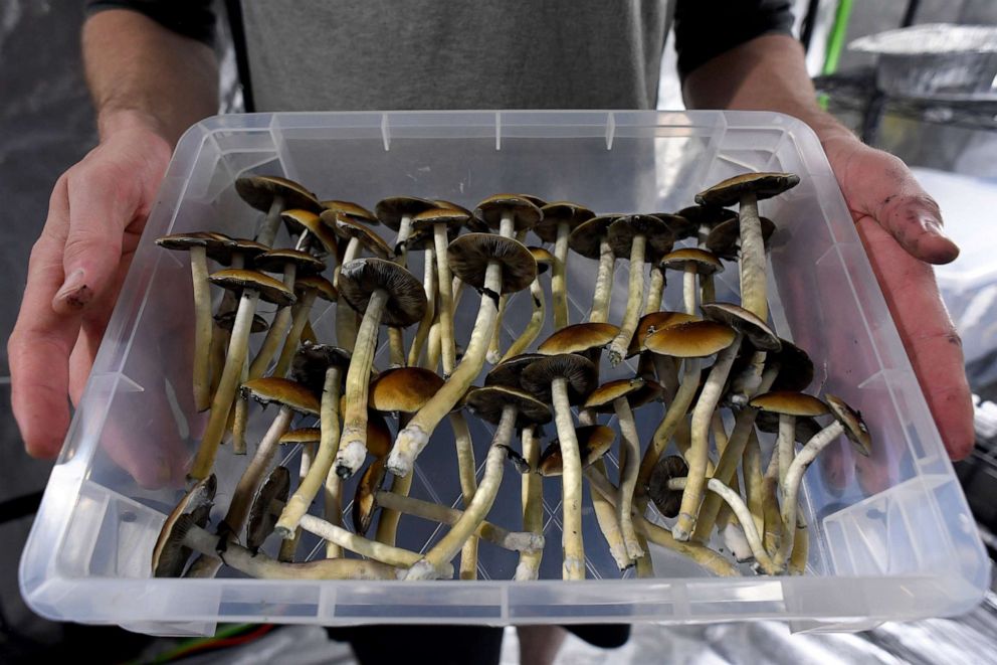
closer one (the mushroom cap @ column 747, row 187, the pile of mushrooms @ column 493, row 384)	the pile of mushrooms
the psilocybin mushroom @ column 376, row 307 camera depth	36 cm
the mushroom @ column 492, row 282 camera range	37 cm
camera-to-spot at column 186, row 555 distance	31 cm
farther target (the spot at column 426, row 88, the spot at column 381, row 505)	the spot at column 426, row 88
